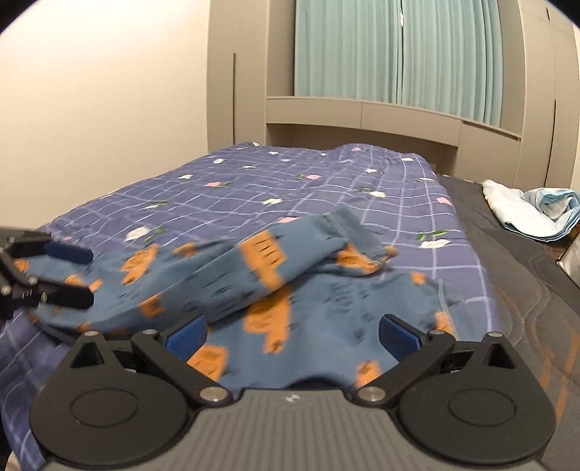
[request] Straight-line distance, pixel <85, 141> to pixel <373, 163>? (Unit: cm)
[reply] Approximately 147.1 centimeters.
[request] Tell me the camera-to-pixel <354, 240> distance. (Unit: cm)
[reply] About 35.8 centimeters from the camera.
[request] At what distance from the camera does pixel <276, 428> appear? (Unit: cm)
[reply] Pixel <276, 428> sits about 4.6 centimeters away.
